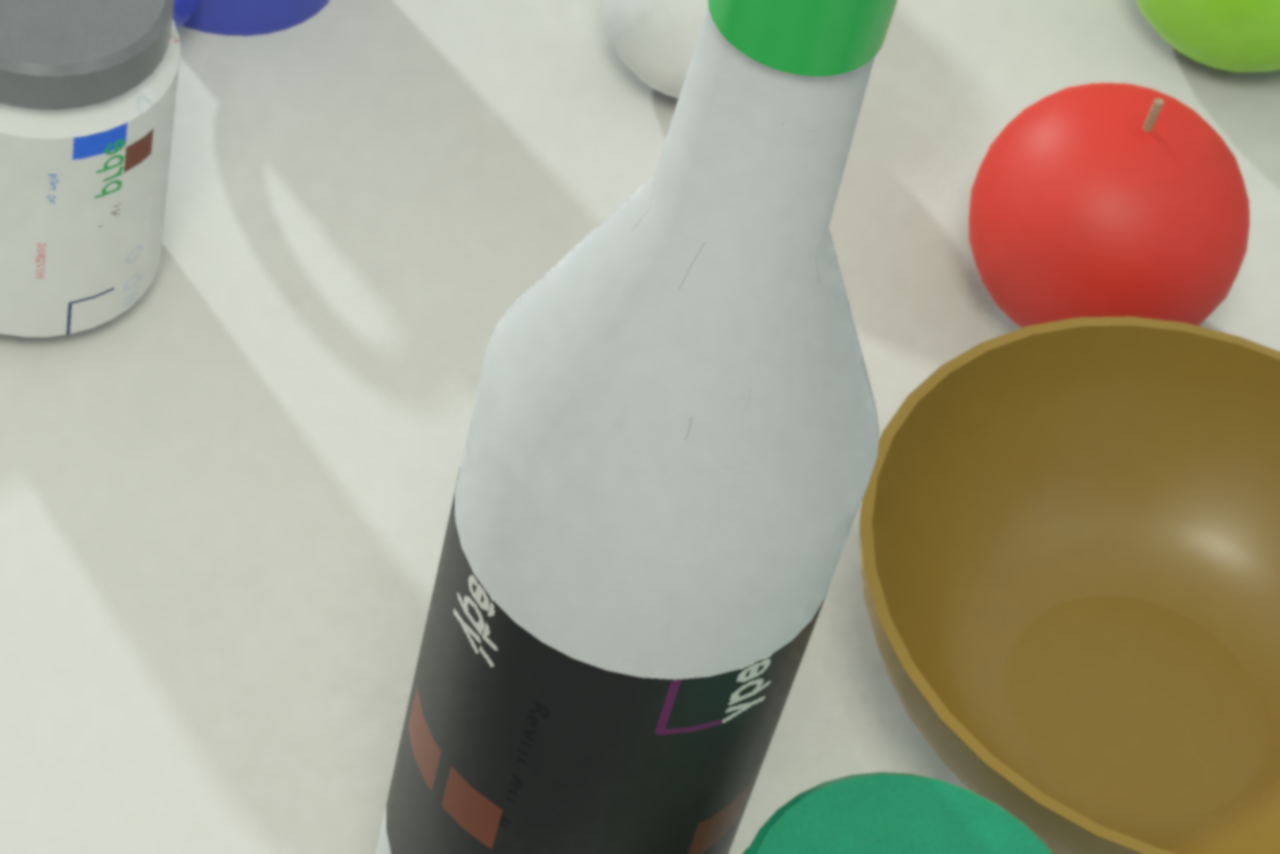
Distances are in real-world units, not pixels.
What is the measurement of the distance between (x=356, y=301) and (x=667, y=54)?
119mm

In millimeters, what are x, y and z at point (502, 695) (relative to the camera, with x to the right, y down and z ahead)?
(-27, 52, 595)

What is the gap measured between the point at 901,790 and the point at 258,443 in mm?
240

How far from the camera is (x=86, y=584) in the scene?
75.2cm

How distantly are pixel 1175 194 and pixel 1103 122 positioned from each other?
28mm

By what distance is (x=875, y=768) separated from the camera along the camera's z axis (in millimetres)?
759

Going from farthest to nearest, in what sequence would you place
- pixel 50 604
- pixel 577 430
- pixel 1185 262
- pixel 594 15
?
pixel 594 15
pixel 1185 262
pixel 50 604
pixel 577 430

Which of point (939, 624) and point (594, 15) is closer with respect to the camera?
point (939, 624)

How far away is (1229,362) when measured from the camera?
80.2 centimetres

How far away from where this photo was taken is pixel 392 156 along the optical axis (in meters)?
0.867

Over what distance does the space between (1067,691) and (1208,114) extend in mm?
240

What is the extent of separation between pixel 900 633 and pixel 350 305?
179 millimetres

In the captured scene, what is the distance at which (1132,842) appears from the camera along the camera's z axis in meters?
0.688

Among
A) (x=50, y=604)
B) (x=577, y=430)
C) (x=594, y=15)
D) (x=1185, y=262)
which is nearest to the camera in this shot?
(x=577, y=430)

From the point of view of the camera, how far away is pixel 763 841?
1.978 ft

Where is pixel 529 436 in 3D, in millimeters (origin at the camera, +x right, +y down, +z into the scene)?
(-20, 2, 553)

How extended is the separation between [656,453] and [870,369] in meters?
0.313

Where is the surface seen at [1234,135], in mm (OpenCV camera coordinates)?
(182, -89, 940)

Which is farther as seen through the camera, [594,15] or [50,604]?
[594,15]

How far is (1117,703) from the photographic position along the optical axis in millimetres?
782

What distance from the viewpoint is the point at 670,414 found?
21.16 inches

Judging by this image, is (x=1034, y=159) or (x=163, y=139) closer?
(x=163, y=139)

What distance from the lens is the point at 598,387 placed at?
1.776ft
